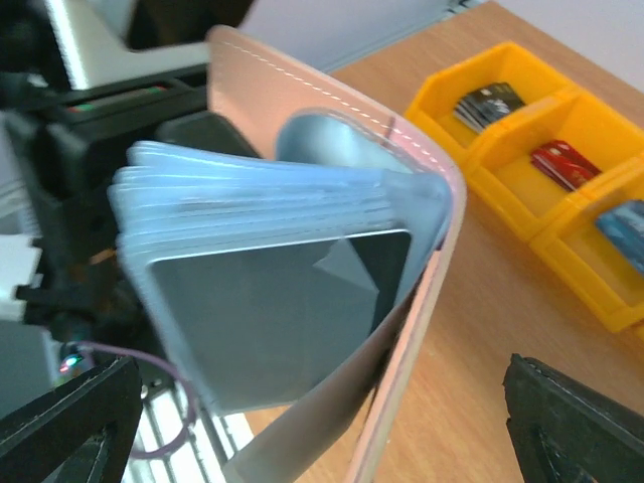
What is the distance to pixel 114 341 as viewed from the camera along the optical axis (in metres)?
0.424

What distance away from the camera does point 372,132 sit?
9.4 cm

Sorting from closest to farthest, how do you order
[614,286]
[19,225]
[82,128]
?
1. [82,128]
2. [614,286]
3. [19,225]

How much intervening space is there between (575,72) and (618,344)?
0.432 metres

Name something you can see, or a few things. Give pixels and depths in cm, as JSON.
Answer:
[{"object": "pinkish cover", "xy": [302, 90], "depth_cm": 10.2}]

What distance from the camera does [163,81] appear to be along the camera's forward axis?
0.128 metres

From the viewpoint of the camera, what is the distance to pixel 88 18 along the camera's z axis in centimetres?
10.5

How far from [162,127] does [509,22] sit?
0.774 meters

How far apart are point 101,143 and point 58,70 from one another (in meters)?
0.068

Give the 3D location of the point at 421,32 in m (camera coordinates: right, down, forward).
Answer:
(0.180, -0.365, 0.696)

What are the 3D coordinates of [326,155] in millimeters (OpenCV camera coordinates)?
(2, -21, 101)

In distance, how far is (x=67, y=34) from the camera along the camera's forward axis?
104 mm

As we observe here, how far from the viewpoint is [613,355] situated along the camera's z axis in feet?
1.319

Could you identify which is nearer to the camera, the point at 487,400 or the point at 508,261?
the point at 487,400

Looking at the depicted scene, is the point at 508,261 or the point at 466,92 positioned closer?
the point at 508,261

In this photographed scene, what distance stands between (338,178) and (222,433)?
395 mm

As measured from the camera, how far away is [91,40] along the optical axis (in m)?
0.108

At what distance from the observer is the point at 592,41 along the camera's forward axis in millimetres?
609
